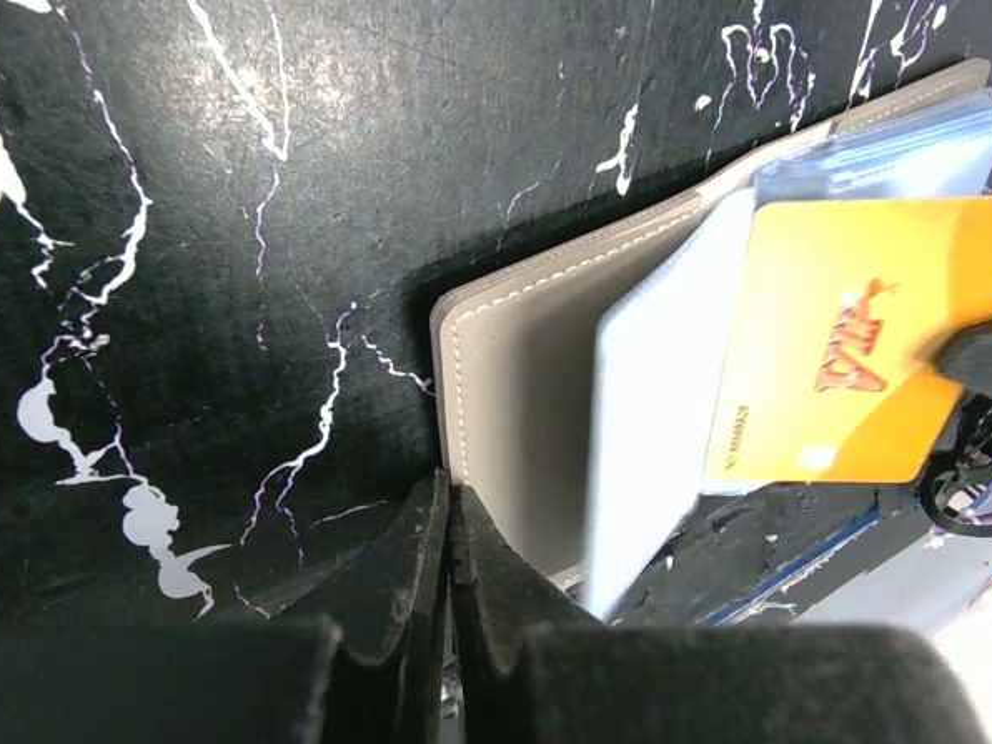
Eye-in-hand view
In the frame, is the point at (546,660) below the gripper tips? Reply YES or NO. YES.
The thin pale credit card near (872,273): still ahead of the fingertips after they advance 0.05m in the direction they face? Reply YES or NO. NO
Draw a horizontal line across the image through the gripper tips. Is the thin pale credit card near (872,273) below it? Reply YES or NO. NO.
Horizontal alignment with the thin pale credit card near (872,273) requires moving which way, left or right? Confirmed: right.
